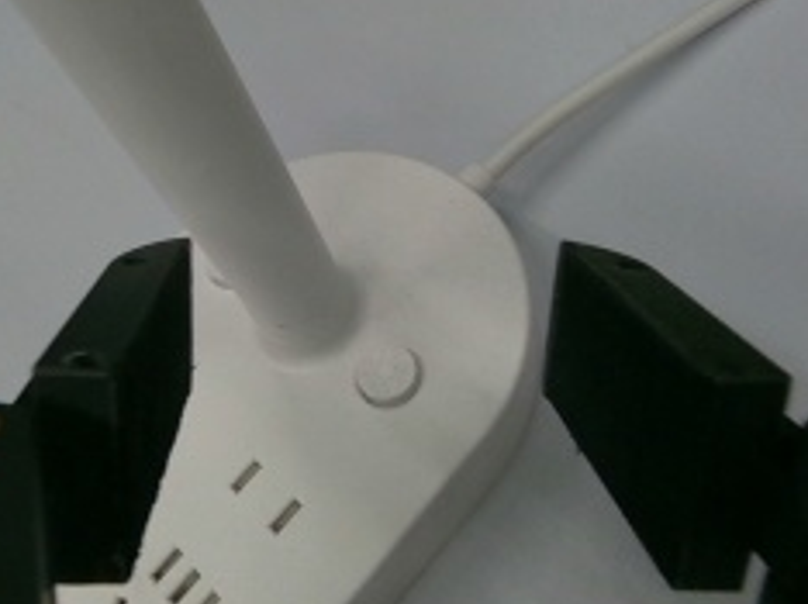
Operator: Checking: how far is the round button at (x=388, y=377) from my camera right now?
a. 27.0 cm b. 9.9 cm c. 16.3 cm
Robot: c.
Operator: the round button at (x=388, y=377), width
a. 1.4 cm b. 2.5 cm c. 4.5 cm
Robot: a.
